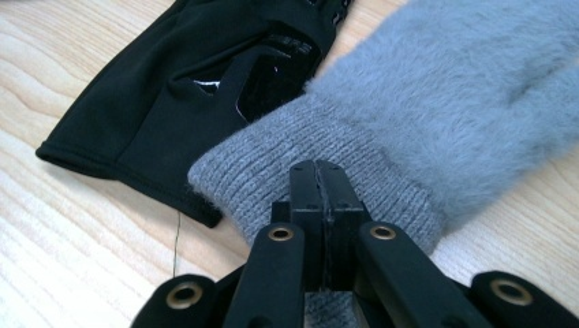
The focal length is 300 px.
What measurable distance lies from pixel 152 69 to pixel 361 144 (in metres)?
0.108

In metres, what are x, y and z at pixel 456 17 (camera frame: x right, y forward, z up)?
(0.097, 0.170, 0.085)

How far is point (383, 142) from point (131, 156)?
11.0 cm

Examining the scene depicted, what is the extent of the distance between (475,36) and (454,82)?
0.126 ft

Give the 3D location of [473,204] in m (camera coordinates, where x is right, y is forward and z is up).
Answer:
(0.073, 0.117, -0.016)

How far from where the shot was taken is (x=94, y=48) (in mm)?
177

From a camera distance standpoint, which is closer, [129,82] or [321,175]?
[321,175]

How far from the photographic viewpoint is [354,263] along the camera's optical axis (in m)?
0.075

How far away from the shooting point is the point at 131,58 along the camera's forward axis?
15.3 centimetres

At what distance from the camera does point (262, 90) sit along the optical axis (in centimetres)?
15.0

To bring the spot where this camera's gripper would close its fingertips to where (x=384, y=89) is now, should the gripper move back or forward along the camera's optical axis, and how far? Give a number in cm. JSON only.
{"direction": "forward", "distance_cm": 3.7}

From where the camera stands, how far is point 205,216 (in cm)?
12.4

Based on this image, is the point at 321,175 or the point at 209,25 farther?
the point at 209,25

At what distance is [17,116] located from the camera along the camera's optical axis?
0.153m

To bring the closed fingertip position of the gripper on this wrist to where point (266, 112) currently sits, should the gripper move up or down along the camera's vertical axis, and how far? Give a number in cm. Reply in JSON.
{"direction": "up", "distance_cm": 3.1}

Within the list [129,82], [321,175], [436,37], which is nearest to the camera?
[321,175]

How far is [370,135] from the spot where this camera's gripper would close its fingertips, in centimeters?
4.0

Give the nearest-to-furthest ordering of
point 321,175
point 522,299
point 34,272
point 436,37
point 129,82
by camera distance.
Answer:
1. point 522,299
2. point 321,175
3. point 34,272
4. point 129,82
5. point 436,37

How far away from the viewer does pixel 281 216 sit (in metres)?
0.086

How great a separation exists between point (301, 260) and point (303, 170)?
43mm

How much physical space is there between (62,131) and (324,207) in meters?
0.124

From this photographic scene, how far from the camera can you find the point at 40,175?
0.138 m

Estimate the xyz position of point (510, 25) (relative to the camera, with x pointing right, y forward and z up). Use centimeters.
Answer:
(12.5, 16.6, 7.8)

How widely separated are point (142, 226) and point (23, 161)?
71 millimetres

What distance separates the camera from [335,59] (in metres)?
0.176

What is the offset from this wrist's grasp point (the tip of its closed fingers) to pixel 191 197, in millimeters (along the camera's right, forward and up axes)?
(-49, 11, -7)
